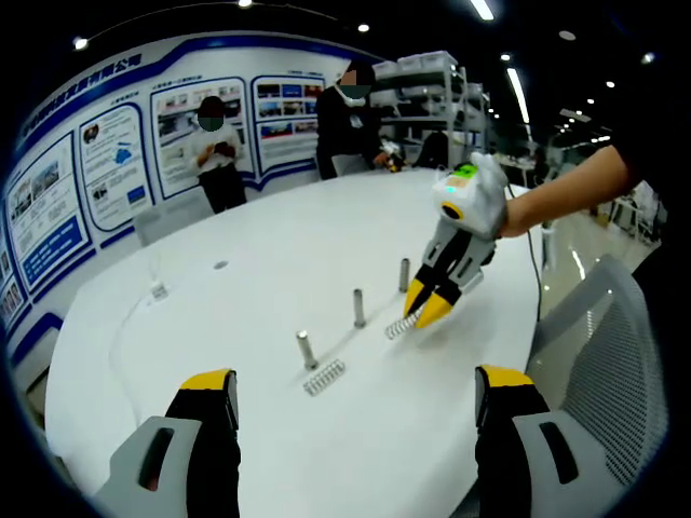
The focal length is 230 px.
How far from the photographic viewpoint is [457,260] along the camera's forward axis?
0.253 metres

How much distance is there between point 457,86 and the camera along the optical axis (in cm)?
182.2

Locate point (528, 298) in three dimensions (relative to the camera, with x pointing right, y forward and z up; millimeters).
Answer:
(309, 311, -59)

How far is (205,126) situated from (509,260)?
1.973m

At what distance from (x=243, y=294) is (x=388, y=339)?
26.9cm

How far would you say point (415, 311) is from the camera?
0.884 ft

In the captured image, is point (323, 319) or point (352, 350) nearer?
point (352, 350)

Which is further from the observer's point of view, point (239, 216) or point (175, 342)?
point (239, 216)

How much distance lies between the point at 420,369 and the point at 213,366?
26.7 centimetres

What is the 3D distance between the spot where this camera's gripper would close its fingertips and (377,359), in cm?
15.4

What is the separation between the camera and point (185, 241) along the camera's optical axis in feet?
2.192

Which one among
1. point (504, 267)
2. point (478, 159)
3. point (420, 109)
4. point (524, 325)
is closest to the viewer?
point (478, 159)

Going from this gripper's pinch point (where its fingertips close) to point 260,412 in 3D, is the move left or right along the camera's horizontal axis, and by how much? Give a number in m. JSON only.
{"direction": "left", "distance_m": 0.102}

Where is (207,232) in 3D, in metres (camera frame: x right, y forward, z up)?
(-0.527, 0.713, 0.117)

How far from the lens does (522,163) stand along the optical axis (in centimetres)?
302.6

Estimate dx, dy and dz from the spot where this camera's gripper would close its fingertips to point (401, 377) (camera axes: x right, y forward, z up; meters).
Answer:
(0.052, 0.117, -0.069)

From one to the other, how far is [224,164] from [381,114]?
5.337 ft

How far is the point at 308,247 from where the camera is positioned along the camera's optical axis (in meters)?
0.528

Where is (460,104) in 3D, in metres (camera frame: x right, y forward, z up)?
(1.226, 1.906, 1.814)

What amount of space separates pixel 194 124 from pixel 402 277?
7.135ft

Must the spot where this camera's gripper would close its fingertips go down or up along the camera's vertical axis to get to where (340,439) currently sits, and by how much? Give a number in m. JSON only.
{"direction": "down", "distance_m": 0.110}

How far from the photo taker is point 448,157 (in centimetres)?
180.9

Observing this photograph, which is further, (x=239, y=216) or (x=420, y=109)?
(x=420, y=109)

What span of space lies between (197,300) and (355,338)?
1.053ft

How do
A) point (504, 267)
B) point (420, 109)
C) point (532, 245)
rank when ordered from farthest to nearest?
point (420, 109) → point (532, 245) → point (504, 267)

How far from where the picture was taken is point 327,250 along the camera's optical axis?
1.657 ft

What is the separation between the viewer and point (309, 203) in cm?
87.1
